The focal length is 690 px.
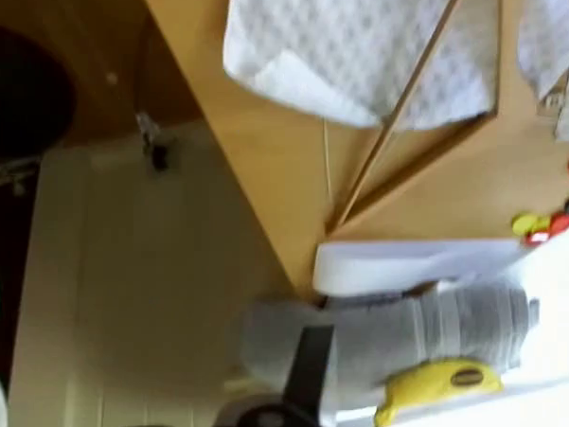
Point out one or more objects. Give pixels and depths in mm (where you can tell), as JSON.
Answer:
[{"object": "white patterned cloth", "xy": [344, 3], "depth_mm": 576}, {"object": "triangular wooden hanger", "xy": [514, 12]}]

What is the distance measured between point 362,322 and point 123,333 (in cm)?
60.9

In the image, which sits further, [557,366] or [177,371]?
[177,371]

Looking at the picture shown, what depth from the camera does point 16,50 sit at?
57.32 inches

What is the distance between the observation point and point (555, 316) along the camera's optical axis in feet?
3.436

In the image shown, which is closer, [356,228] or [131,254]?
[356,228]

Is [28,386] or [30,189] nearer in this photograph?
[28,386]

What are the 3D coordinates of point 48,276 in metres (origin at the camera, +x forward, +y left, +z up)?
(1.501, 0.470, -0.133)

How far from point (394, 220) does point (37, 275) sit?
36.98 inches

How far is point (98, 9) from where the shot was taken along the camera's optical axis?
55.19 inches

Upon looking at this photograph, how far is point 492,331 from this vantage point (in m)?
0.895

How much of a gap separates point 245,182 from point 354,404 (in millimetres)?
468

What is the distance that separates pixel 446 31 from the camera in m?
0.606

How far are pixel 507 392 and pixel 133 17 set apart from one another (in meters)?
0.984

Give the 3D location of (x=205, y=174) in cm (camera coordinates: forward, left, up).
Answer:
(157.9, 16.6, 8.3)

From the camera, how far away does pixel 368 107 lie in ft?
2.186

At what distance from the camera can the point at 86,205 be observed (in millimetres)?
1611

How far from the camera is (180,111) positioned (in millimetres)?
1631
